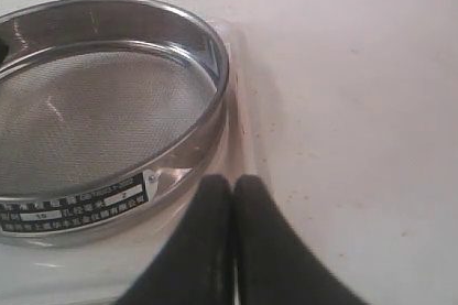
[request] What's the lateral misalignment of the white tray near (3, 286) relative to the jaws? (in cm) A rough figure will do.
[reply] left 12
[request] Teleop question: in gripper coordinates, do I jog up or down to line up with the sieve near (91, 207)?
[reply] down
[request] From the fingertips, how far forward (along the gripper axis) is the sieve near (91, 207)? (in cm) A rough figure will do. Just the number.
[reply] 15
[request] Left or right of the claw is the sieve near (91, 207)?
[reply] left
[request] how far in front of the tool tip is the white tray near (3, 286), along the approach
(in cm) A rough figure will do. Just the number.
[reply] 14
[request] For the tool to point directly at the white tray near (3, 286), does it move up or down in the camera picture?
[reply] down
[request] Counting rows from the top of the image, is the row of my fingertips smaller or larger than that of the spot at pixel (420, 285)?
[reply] smaller
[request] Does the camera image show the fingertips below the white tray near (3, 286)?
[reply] no
